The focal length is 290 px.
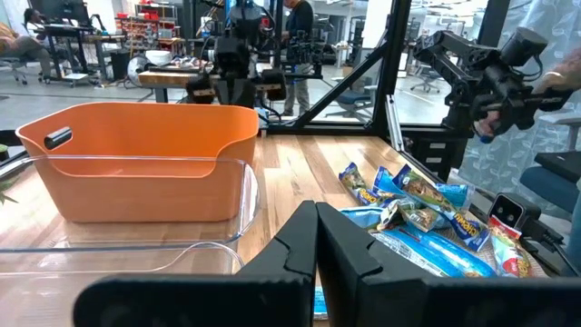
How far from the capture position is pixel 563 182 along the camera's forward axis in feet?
3.50

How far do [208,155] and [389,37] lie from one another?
0.50m

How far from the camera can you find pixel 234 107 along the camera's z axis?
486 mm

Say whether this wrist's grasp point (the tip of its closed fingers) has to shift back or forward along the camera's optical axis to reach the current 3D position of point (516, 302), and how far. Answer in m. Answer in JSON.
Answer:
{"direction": "back", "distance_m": 0.074}

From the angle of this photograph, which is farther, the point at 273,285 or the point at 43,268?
the point at 43,268

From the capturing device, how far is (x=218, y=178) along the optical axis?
0.35 meters

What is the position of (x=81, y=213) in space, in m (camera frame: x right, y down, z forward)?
(-0.263, 0.058, 0.362)

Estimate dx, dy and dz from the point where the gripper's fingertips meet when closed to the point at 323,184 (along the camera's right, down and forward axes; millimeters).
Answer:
(43, 12, 401)

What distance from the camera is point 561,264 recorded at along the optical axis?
0.34m

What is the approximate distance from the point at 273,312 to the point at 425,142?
0.80 metres

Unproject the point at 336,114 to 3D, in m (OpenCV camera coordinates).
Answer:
(0.117, -0.139, 0.794)

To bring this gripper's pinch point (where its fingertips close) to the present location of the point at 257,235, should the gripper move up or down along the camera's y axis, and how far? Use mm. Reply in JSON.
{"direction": "down", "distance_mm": 69}

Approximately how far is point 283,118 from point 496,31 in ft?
1.76

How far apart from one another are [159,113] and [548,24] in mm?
1530

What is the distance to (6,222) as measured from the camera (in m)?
0.37

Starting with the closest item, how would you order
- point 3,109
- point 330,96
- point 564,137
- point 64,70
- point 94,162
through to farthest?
point 94,162 → point 330,96 → point 564,137 → point 3,109 → point 64,70

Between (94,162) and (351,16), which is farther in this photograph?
(351,16)

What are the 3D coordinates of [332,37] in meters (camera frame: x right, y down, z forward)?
(0.450, -1.462, 3.323)

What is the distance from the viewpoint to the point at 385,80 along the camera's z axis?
0.72 m

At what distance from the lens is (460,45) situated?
24.62 inches

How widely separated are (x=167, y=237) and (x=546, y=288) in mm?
390

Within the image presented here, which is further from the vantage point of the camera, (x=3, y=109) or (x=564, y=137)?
(x=3, y=109)

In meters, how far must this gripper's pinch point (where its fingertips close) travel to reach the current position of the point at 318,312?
0.18

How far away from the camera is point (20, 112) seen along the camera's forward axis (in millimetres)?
2781

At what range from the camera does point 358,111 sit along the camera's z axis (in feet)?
2.60

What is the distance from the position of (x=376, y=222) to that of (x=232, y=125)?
27.6cm

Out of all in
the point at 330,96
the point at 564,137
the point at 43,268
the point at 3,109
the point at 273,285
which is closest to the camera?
the point at 273,285
